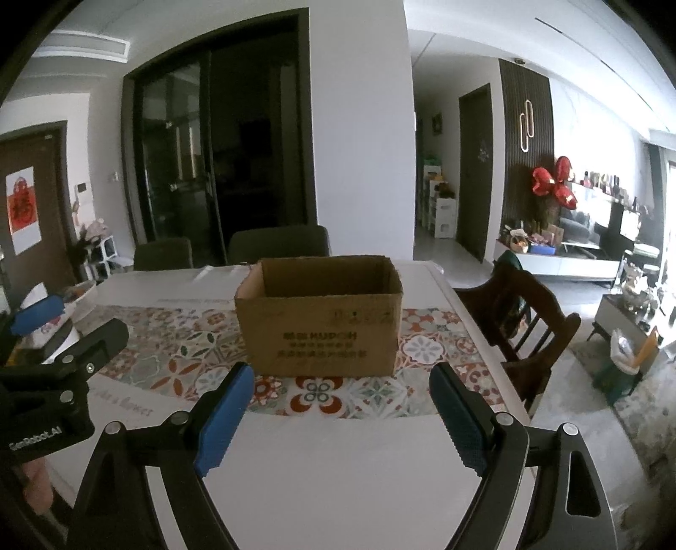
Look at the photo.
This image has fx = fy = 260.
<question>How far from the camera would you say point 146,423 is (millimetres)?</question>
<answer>292 millimetres.</answer>
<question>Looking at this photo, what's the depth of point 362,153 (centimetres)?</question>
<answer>135.2 centimetres.</answer>
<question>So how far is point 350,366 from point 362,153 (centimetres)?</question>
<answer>132.8 centimetres.</answer>
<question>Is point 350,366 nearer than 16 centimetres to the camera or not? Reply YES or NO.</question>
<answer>NO.</answer>
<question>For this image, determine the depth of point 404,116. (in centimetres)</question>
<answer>123.6 centimetres.</answer>
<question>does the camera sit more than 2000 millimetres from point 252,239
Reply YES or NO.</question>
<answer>NO.</answer>
